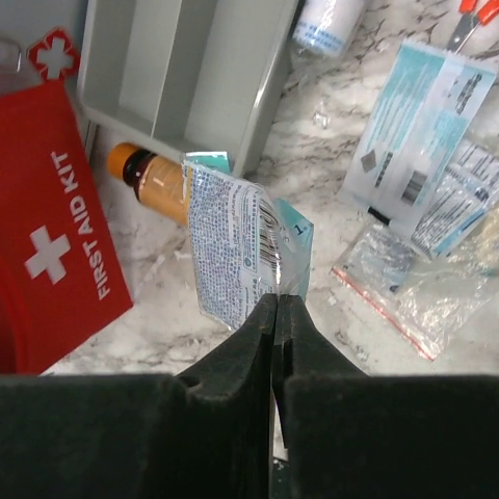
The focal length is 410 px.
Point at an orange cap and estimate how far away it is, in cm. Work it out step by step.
Pixel: (121, 153)
Opposite edges: (112, 174), (129, 143)
Size in pixels = √((129 − 112)² + (174 − 143)²) = 35 px
Actual size ≈ 2.6 cm
Depth = focal length × actual size / size in pixels = 410 × 2.6 / 35 = 30.5 cm
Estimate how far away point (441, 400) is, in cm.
3.3
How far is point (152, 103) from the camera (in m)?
0.305
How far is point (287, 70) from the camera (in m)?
0.252
